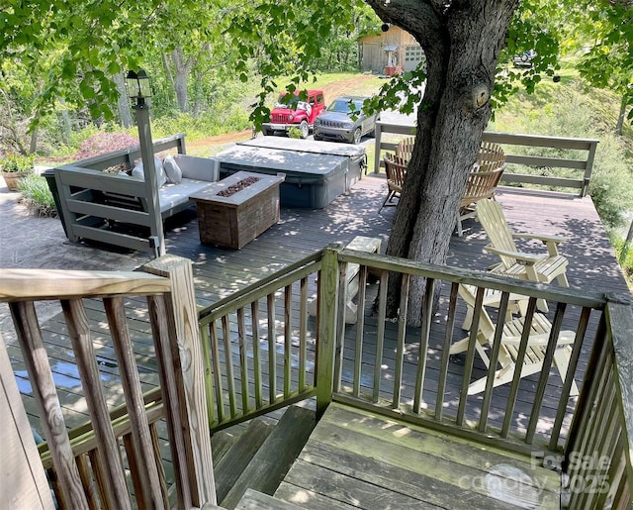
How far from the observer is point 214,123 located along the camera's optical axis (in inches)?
749

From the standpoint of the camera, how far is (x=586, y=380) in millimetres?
2115

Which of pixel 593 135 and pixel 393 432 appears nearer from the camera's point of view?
pixel 393 432

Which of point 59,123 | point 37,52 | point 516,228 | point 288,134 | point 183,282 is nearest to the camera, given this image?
point 183,282

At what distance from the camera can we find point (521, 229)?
662 centimetres

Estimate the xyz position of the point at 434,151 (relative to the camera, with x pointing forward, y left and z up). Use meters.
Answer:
(3.83, -0.90, 0.79)

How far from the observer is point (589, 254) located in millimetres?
5895

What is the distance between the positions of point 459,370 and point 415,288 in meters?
0.82

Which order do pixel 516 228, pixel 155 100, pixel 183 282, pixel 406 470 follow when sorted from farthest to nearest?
pixel 155 100 > pixel 516 228 > pixel 406 470 > pixel 183 282

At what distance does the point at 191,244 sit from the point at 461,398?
437cm

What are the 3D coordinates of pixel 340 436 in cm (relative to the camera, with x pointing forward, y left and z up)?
(251, -12, -90)

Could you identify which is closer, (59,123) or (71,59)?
(71,59)

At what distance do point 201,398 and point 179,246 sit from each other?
15.5 feet

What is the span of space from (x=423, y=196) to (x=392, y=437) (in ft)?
6.74

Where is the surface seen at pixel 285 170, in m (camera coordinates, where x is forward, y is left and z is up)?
(6.99, 0.43, 1.16)

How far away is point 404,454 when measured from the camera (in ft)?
7.86

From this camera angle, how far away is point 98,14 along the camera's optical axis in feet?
11.8

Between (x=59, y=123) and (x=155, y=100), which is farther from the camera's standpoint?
(x=155, y=100)

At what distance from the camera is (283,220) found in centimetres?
682

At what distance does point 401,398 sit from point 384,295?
1249 mm

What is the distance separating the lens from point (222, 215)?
580cm

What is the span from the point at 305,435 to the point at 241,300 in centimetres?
81

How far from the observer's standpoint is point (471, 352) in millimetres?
2363
